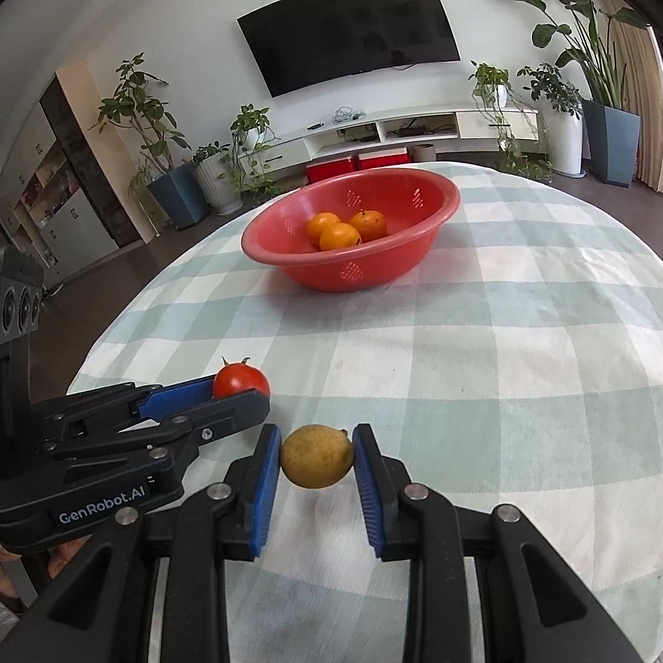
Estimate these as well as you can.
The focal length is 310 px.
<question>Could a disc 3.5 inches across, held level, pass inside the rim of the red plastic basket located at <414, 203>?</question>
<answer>Yes</answer>
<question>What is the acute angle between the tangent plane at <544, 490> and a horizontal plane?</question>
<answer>0°</answer>
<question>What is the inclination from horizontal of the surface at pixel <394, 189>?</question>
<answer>66°</answer>
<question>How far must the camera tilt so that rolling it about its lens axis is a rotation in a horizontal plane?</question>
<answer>49°</answer>
